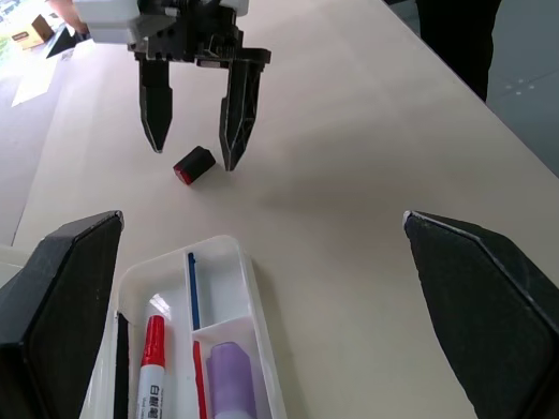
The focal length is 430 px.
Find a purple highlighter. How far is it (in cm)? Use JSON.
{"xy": [231, 380], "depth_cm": 20.5}
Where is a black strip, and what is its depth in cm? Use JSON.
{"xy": [120, 399], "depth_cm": 22.5}
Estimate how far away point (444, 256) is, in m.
0.09
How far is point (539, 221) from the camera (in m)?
0.22
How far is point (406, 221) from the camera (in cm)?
10.6
